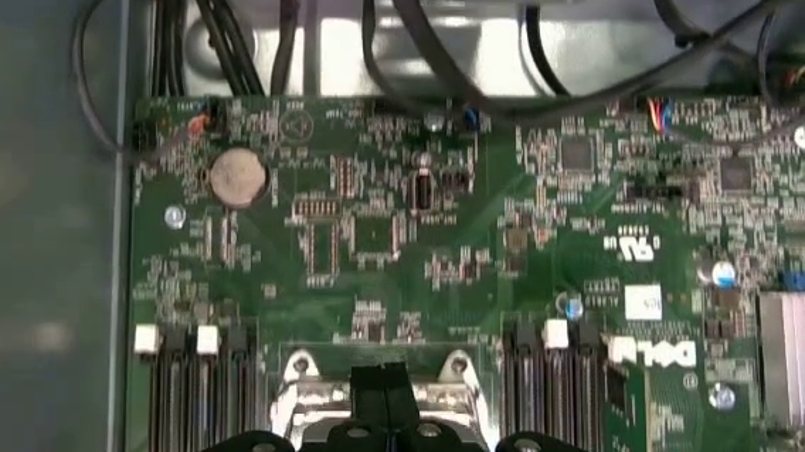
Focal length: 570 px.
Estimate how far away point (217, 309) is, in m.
0.201
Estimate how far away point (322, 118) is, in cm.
20.7
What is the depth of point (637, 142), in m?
0.205
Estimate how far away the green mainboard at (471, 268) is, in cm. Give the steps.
Actual size ≈ 22.6 cm
Edge pixels: (134, 218), (755, 311)
Size in the image = √((755 − 134)² + (311 − 218)²) = 628 px
Depth = focal length × actual size / size in the image = 570 × 22.6 / 628 = 20.5 cm
